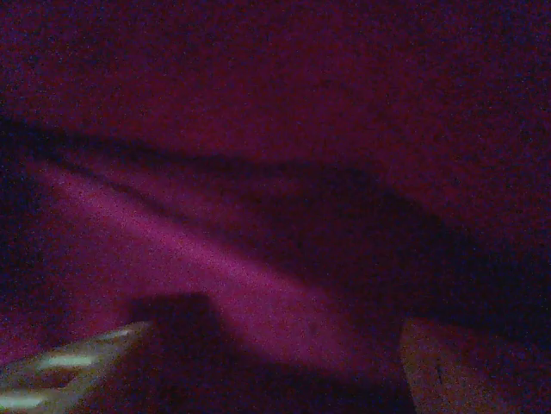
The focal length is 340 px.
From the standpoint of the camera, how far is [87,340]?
7.8cm

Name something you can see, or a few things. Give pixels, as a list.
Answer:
- t-shirt (259, 276)

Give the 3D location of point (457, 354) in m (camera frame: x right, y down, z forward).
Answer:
(0.037, 0.031, 0.069)

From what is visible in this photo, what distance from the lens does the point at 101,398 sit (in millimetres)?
63

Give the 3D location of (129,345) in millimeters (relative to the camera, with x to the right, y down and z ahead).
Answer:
(-34, 32, 76)

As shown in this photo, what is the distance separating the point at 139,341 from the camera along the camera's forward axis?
0.264ft

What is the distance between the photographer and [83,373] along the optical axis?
6.6cm

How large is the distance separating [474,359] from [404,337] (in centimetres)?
2.6

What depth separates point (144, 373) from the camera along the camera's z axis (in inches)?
3.25

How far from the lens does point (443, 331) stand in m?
0.079

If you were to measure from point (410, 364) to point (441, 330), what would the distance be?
0.052 feet

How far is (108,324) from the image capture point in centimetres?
9.7

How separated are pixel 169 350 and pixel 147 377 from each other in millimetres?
11

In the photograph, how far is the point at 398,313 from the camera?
96 mm
